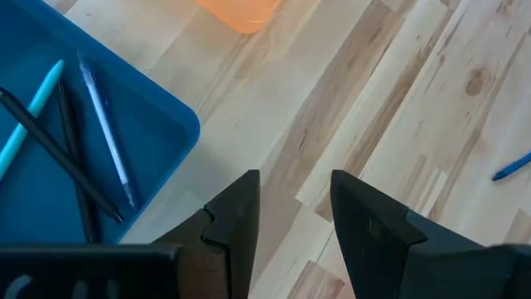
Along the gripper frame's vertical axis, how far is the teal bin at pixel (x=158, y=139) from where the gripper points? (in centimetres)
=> Down by 4.4 centimetres.
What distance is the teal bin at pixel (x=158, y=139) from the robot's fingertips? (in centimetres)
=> Approx. 20.0 centimetres.
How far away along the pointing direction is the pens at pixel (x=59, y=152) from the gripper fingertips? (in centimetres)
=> Approx. 12.7 centimetres.
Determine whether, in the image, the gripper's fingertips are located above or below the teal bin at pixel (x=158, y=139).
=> Below.
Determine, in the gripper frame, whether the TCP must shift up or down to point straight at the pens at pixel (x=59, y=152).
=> Down.
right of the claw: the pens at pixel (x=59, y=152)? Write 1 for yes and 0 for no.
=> 0
